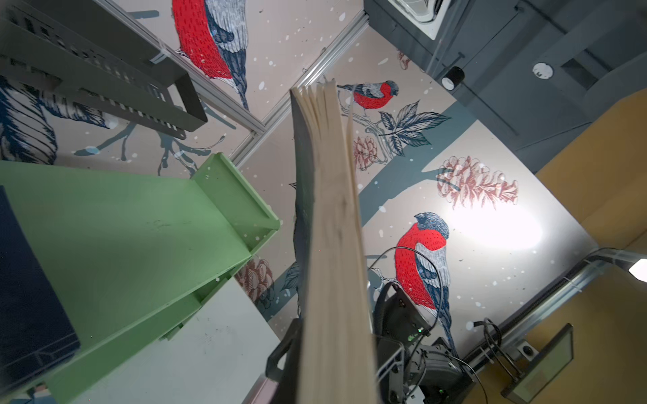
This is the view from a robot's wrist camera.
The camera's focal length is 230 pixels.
Compute the depth of pixel <402, 94> in camera coordinates. Answer in centimetres.
76.3
depth from camera for pixel <59, 383>
Answer in centimetres.
25.5
Is pixel <145, 82> or is pixel <421, 130> the farther one from the camera?
pixel <421, 130>
Find the depth of pixel <516, 166>. Answer in centimetres.
68.8
What depth would a depth sensor at the camera report for pixel <394, 237> (centimetres)?
75.8
From the camera, how far is pixel <452, 328> (centimetres)?
73.3
